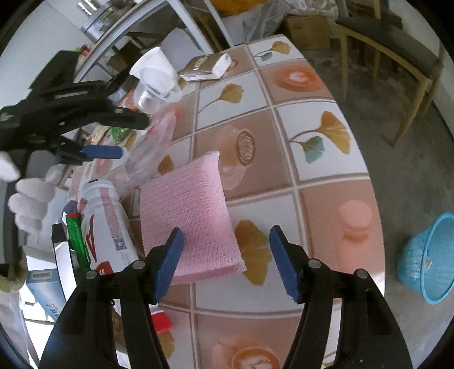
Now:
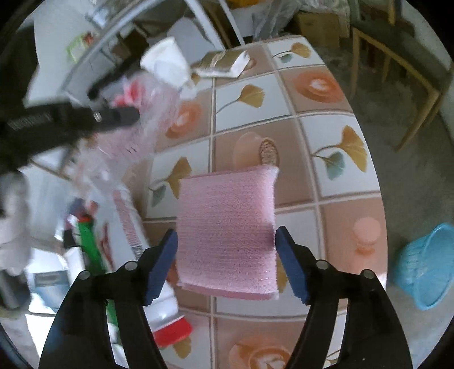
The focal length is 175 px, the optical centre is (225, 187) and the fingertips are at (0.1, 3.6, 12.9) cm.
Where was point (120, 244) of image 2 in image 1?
[103, 237]
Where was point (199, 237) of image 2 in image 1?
[165, 225]
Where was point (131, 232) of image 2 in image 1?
[114, 226]
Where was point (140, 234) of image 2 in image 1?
[123, 228]
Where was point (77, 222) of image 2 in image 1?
[66, 216]
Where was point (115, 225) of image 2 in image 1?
[100, 219]
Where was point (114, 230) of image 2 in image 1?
[99, 224]
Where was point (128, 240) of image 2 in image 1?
[111, 233]
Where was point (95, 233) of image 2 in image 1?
[82, 228]
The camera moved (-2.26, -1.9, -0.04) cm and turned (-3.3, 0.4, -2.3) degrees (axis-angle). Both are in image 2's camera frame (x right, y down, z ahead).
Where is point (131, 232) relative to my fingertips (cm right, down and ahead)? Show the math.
In image 1: (114, 226)
Lens distortion: significant, but it mostly cancels in the depth
Corrected for the turn = (114, 226) rotated by (3.3, -0.4, 2.3) degrees = (112, 211)
Shift in y = 211 - 232 = -21 px
Pixels from centre = 211 - 187 = 24 px
Depth = (focal length · move down - pixels from centre · move ahead) / shift = (175 · (-1.9) - 24 · (-0.04)) / (-21) = (-332.5 - (-0.96)) / (-21) = -331.54 / (-21) = 15.8 cm
Right of the camera ≈ -9.8 cm
Down from the camera ≈ 4.7 cm
From the fingertips = (right, down, depth) - fingertips = (-9.8, 4.7, 15.8) - (0.1, 3.6, 12.9) = (-9.9, 1.1, 2.9) cm
Is that point where the fingertips would close? no
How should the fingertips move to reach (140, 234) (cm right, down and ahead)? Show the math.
In image 1: (123, 228)
Lens distortion: significant, but it mostly cancels in the depth
Corrected for the turn = (123, 228) rotated by (3.3, -0.4, 2.3) degrees = (121, 214)
Shift in y = 214 - 234 = -20 px
Pixels from centre = 214 - 187 = 27 px
Depth = (focal length · move down - pixels from centre · move ahead) / shift = (175 · (-1.9) - 27 · (-0.04)) / (-20) = (-332.5 - (-1.08)) / (-20) = -331.42 / (-20) = 16.6 cm
Right of the camera ≈ -9.1 cm
Down from the camera ≈ 5.1 cm
From the fingertips = (right, down, depth) - fingertips = (-9.1, 5.1, 16.6) - (0.1, 3.6, 12.9) = (-9.2, 1.5, 3.7) cm
Is that point where the fingertips would close? no
